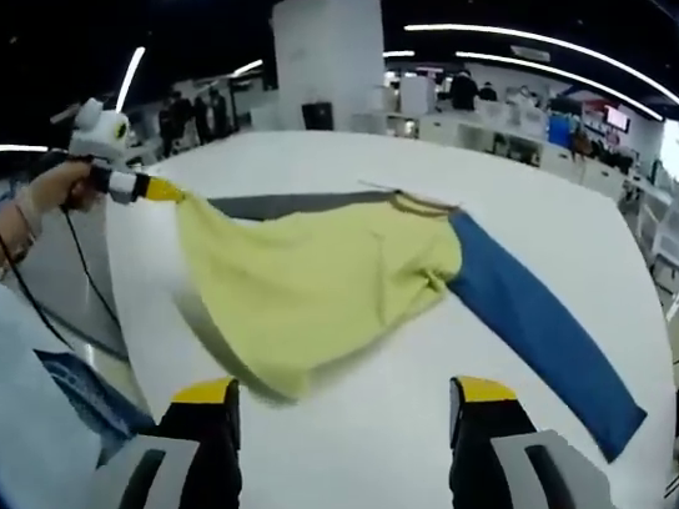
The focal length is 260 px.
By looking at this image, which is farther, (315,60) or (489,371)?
(315,60)

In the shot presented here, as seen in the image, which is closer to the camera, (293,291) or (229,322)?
(229,322)

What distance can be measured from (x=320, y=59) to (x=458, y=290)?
10.600ft

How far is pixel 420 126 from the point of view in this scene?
2.182m

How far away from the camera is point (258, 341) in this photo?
0.772 feet

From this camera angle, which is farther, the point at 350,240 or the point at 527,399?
the point at 350,240

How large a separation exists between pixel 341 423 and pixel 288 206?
0.428m

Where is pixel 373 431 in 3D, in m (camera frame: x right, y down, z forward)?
(0.026, 0.135, 0.169)

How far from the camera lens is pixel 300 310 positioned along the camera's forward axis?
275mm

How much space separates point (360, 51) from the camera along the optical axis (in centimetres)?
255.9

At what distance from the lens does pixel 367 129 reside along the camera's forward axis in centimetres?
300.1

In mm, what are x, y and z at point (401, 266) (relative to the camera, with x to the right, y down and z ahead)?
(71, 13, 299)

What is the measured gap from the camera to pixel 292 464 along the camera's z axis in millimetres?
148

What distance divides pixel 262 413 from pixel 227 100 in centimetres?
587.7

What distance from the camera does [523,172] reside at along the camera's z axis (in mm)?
693

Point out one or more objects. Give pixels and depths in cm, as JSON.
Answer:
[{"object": "white bench", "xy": [361, 464], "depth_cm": 14.6}, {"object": "yellow shirt", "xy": [323, 280], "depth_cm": 31.8}]

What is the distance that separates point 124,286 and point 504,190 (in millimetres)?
841

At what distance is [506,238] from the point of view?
1.224ft
